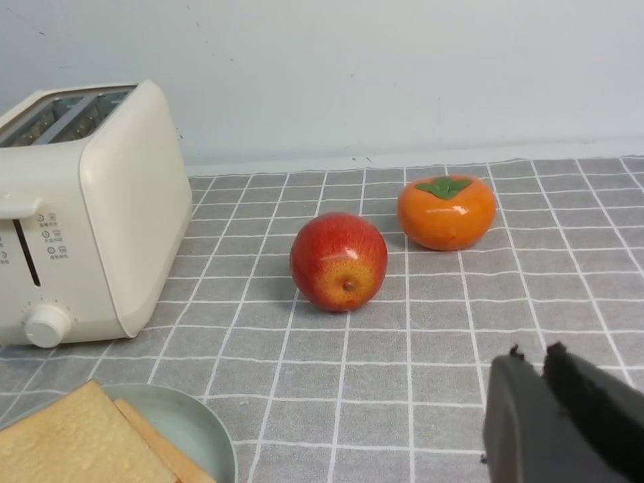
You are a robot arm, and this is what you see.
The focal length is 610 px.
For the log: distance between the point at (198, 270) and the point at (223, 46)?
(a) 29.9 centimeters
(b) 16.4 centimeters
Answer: (a)
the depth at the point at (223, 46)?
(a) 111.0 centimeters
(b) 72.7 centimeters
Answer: (b)
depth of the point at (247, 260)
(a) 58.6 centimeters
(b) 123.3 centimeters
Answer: (a)
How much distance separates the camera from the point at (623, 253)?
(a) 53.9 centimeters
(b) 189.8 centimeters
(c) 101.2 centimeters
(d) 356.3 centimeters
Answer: (a)
